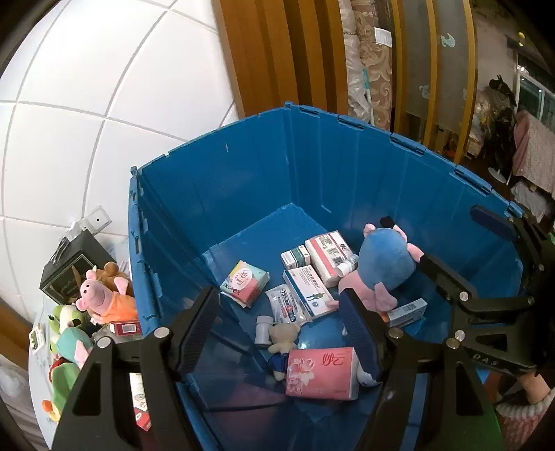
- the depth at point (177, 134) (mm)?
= 563
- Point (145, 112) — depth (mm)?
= 464
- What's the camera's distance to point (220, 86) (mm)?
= 523
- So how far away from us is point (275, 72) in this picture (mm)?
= 476
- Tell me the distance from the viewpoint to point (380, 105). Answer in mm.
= 646
